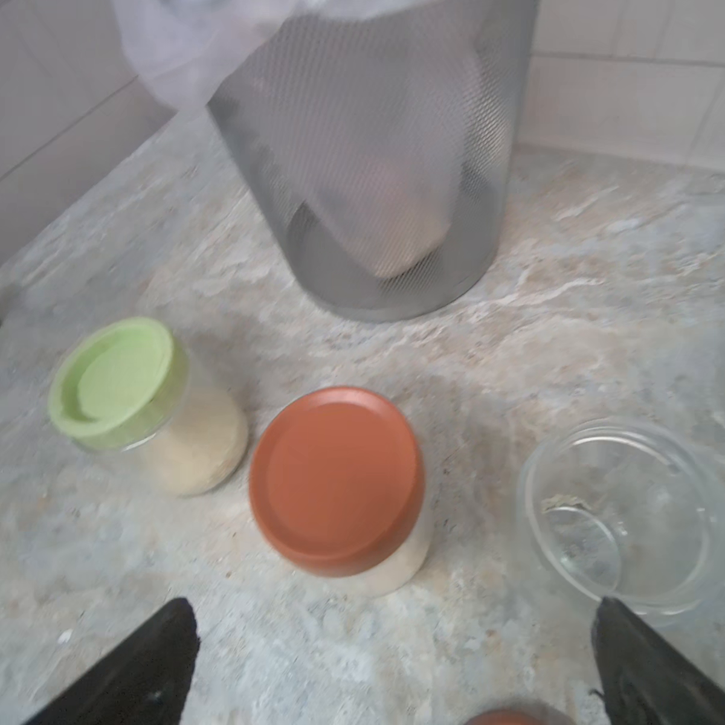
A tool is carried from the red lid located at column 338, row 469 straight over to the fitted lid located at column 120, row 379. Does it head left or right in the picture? left
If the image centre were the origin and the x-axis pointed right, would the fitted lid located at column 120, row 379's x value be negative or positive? negative
